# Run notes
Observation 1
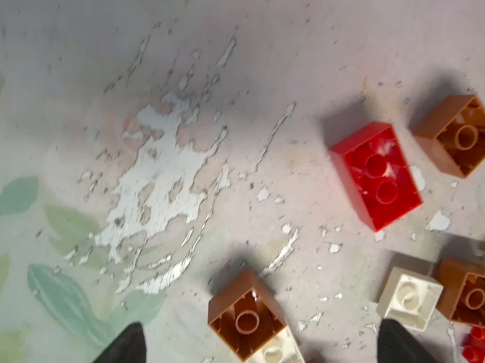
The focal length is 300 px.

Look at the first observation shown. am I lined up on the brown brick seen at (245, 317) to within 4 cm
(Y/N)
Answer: N.
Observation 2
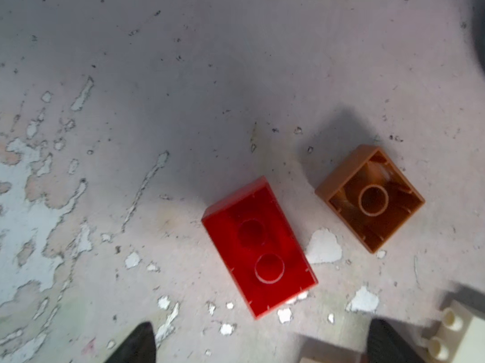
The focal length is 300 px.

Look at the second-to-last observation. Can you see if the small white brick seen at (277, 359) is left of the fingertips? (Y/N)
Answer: N.
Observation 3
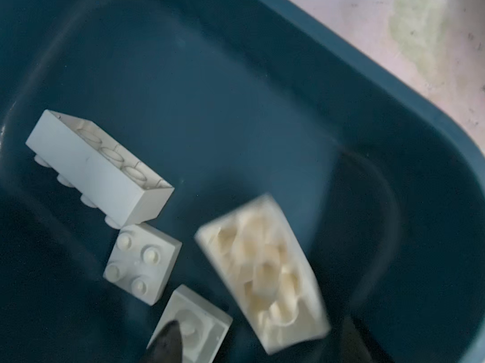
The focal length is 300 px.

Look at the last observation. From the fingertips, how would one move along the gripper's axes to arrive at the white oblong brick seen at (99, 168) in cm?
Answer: left: 7.6, up: 1.8, forward: 6.7
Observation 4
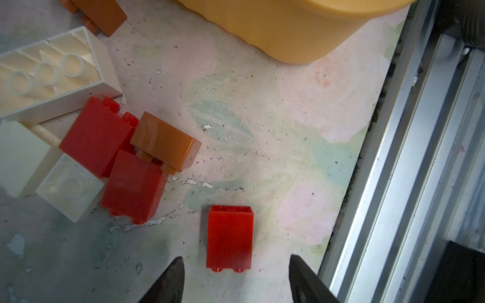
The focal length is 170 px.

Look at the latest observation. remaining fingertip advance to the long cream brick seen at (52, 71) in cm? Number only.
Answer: 5.8
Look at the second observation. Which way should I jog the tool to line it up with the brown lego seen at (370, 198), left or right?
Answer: right
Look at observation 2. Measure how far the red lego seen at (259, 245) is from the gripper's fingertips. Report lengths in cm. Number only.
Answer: 4.0
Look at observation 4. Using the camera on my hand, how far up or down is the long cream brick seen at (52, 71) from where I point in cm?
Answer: up: 8.9
